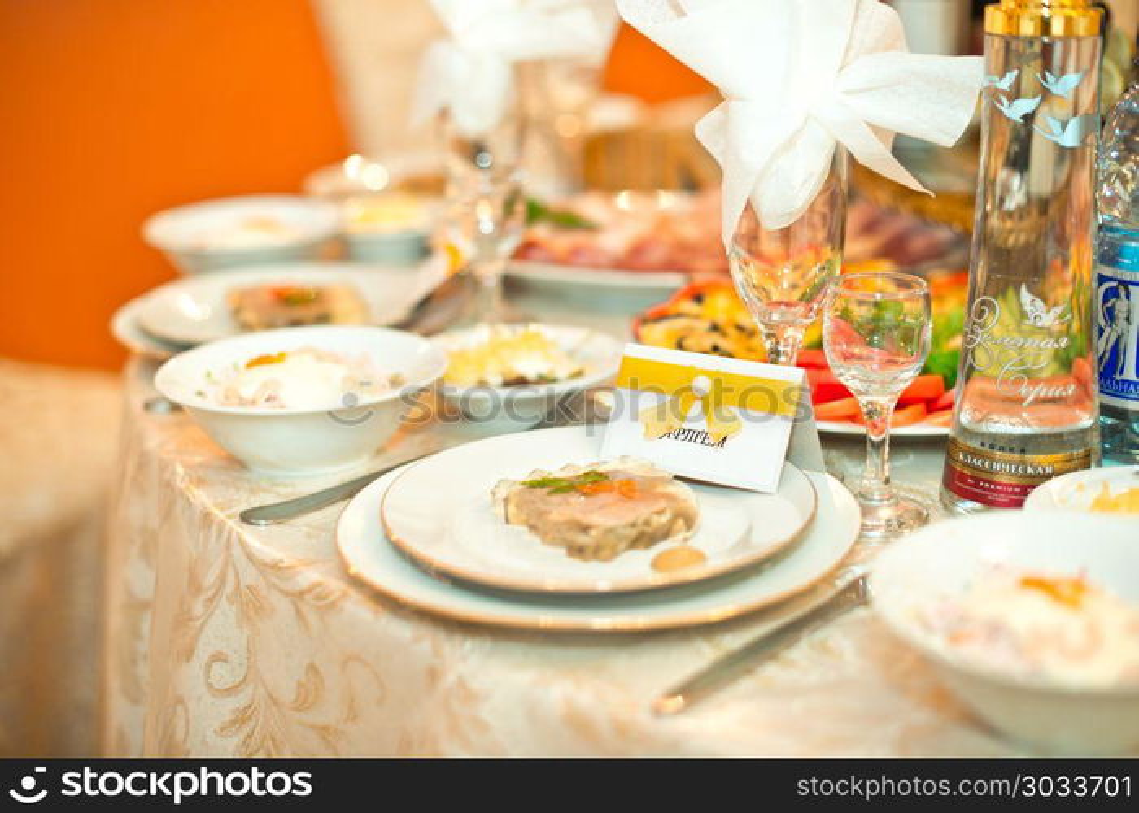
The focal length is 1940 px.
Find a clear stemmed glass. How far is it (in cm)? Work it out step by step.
Pixel: (879, 376)
Edges: (876, 272), (885, 539)
Span in the image = √((885 − 876)² + (539 − 272)²) = 267 px
True span ≈ 12.1 cm
Distance from the camera = focal length × true span / span in the image = 1940 × 12.1 / 267 = 87.9 cm
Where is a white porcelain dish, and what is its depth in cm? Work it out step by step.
Pixel: (596, 607)
Edges: (357, 578), (830, 573)
Span in the image = √((830 − 357)² + (578 − 573)²) = 473 px
True span ≈ 20.1 cm
Distance from the camera = focal length × true span / span in the image = 1940 × 20.1 / 473 = 82.4 cm
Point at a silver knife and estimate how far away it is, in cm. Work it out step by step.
Pixel: (362, 480)
Edges: (244, 522), (576, 395)
Span in the image = √((576 − 244)² + (522 − 395)²) = 355 px
True span ≈ 17.3 cm
Distance from the camera = focal length × true span / span in the image = 1940 × 17.3 / 355 = 94.5 cm
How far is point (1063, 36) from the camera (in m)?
0.835
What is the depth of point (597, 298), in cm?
131.9
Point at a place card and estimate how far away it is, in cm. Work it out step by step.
Pixel: (711, 417)
Edges: (614, 399), (817, 438)
Span in the image = √((817 − 614)² + (438 − 399)²) = 207 px
True span ≈ 9.9 cm
Distance from the camera = focal length × true span / span in the image = 1940 × 9.9 / 207 = 92.8 cm
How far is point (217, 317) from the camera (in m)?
1.293
